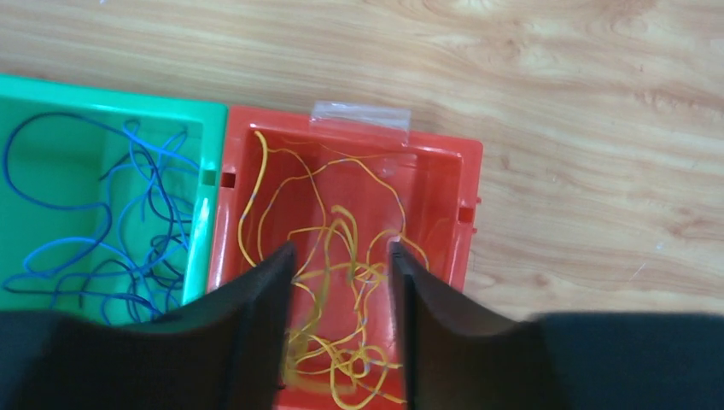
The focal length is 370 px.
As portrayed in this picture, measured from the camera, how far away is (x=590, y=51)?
0.797 ft

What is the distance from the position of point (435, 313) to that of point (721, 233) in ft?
0.93

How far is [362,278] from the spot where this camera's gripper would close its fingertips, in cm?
10.3

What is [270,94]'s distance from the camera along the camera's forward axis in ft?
0.81

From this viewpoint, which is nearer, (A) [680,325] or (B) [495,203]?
(A) [680,325]

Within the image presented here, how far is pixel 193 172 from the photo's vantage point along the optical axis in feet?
0.80

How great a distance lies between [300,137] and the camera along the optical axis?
17.4cm

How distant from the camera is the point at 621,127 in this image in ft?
0.80

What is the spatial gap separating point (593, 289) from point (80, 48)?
387mm

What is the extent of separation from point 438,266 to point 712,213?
208 mm

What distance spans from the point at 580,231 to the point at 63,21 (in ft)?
1.25

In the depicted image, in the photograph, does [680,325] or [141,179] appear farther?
[141,179]

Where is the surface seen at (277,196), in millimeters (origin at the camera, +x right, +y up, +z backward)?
(-51, 4, -231)

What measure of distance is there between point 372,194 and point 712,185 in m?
0.23

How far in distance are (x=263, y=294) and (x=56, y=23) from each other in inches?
10.88

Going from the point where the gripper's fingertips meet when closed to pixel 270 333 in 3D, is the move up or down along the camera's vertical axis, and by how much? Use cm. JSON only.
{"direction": "down", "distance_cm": 1.9}

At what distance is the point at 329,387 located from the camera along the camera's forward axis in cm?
22.9

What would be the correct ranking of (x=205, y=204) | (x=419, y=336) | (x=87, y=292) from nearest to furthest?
(x=419, y=336) < (x=205, y=204) < (x=87, y=292)

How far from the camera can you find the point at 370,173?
24.2 cm

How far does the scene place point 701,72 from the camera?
9.53 inches

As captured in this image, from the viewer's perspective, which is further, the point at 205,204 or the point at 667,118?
the point at 667,118

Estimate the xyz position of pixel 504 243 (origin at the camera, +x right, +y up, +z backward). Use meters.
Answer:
(0.098, -0.027, -0.247)

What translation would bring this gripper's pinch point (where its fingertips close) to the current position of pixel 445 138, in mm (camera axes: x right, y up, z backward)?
(46, 49, -20)

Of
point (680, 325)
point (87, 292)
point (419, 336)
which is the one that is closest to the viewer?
point (680, 325)

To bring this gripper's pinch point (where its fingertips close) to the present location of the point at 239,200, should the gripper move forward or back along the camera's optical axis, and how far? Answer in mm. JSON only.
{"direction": "forward", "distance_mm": 22}

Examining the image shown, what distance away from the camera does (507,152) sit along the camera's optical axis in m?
0.25

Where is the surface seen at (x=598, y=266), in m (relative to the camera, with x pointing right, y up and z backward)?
(0.163, -0.043, -0.246)
